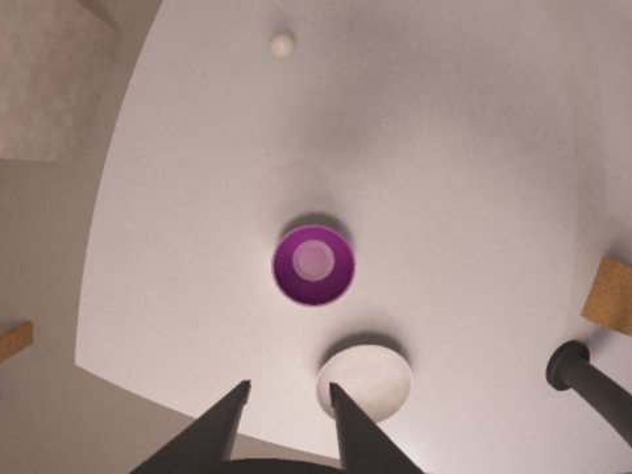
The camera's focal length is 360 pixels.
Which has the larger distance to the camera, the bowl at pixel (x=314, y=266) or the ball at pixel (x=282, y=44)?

The bowl

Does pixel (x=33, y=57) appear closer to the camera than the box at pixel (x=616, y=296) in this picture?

No

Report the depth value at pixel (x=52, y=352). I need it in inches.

56.3 inches

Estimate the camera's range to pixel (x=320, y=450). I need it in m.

0.504 meters

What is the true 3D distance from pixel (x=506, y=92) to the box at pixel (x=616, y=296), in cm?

36.5 centimeters

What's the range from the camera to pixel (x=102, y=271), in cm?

46.2 centimeters

